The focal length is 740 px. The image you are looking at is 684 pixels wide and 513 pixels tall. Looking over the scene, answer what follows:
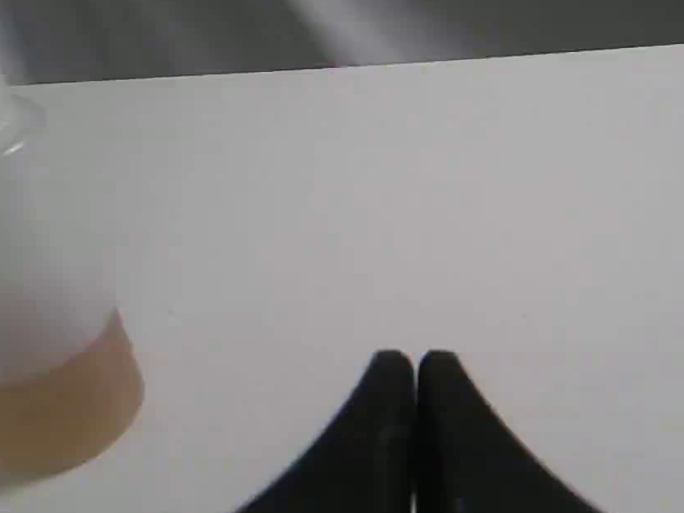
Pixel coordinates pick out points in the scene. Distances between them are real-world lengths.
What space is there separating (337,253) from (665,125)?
294 mm

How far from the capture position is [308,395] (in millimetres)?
355

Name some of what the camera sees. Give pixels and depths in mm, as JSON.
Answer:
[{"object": "squeeze bottle", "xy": [1, 300], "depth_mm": 288}]

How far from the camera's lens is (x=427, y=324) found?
0.39 metres

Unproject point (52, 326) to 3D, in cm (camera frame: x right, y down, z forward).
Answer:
(-11.3, 2.7, 30.4)

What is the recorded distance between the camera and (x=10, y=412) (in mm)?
318

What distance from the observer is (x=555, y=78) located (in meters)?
0.64

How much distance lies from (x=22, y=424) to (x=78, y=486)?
35 millimetres

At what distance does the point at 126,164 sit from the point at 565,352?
34.3 centimetres

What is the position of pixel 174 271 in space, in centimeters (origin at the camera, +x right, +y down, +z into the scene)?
(-9.7, 0.9, 44.0)

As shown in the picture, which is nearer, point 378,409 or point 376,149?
point 378,409

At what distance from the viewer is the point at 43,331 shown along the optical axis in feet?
0.99

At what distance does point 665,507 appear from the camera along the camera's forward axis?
0.954 feet

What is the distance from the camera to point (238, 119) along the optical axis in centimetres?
59.9

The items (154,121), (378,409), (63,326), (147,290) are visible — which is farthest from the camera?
(154,121)

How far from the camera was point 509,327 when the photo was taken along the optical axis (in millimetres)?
383

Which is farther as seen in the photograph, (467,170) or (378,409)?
(467,170)

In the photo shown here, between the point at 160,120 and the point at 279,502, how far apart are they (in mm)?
562
